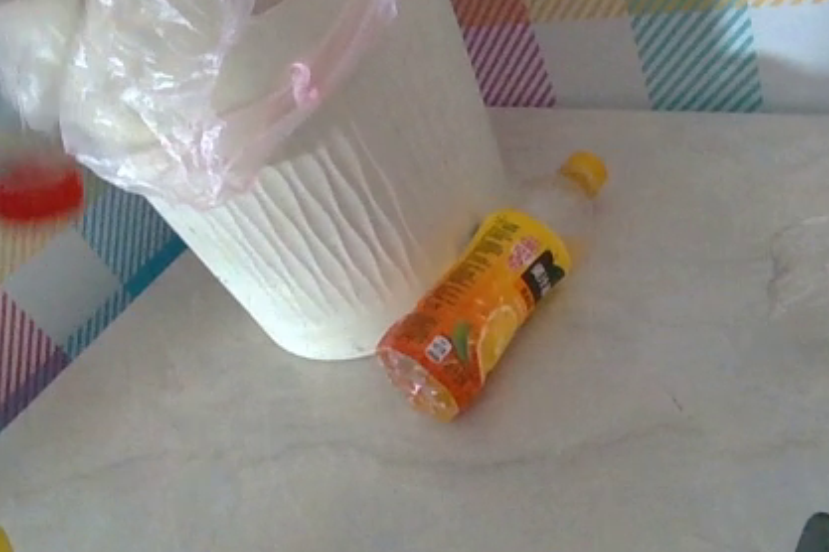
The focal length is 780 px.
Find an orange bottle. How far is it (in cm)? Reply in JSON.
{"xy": [480, 316], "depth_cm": 45.0}
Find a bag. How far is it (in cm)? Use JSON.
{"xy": [193, 48], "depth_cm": 36.1}
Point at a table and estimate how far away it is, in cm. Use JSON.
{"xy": [601, 525], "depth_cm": 38.0}
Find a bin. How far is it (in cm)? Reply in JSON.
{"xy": [344, 213], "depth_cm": 45.8}
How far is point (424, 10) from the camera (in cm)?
44.0
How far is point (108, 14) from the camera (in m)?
0.36
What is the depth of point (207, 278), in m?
0.71
